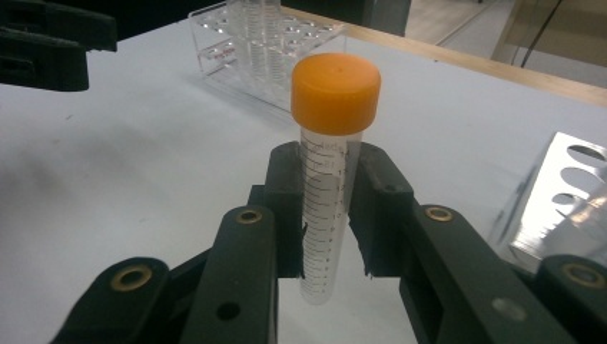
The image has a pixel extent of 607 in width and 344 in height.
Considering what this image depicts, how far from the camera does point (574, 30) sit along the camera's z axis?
116.0cm

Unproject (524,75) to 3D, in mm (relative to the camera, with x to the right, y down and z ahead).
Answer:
(306, -133, 427)

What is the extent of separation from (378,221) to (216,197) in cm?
18.9

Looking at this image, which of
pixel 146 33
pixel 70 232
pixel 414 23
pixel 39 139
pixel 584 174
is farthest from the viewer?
pixel 414 23

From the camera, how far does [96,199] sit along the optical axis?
0.241 metres

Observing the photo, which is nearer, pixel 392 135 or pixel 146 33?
pixel 392 135

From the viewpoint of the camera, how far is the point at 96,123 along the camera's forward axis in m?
0.314

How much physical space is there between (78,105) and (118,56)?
12.5 cm

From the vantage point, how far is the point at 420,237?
2.70 inches

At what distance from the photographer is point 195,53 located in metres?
0.436

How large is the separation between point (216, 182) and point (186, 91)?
6.39 inches

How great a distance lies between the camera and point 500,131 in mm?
306

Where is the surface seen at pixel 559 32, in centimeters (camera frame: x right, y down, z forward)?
(98.5, -53.7, 119.1)

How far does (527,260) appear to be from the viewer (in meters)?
0.127

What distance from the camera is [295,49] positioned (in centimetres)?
27.6

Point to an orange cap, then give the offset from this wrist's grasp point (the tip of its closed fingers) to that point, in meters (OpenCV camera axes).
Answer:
(334, 92), offset (-0.003, -0.022, -0.051)

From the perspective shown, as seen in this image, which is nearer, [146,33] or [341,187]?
[341,187]

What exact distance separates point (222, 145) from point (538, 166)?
23.9 centimetres
